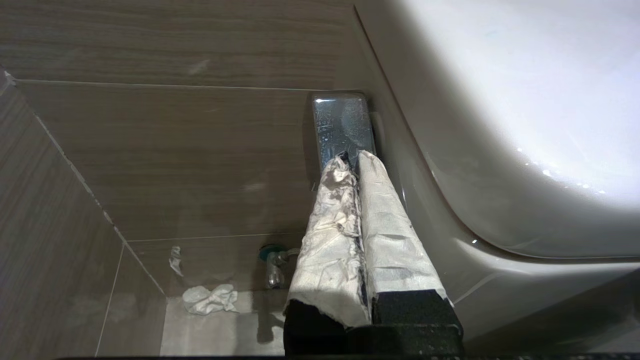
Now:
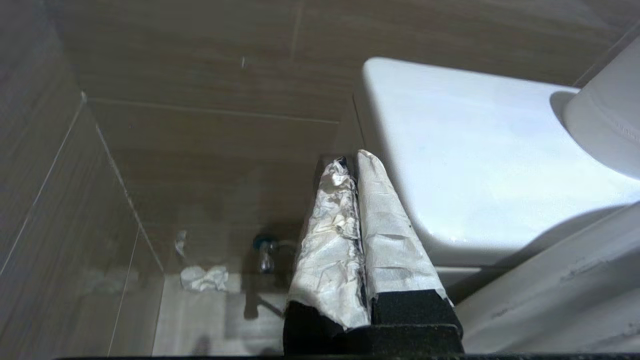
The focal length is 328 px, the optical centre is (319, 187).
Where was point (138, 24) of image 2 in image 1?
out of view
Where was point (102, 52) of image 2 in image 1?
out of view
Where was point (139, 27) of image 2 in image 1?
out of view
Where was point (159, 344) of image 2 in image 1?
out of view
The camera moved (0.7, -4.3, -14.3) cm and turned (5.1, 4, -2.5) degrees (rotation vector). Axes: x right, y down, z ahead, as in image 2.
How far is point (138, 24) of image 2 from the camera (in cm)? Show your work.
In image 1: out of view, so can't triangulate
Estimated depth: about 38.7 cm
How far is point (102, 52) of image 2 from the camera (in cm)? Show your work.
In image 1: out of view, so can't triangulate
Estimated depth: about 40.9 cm
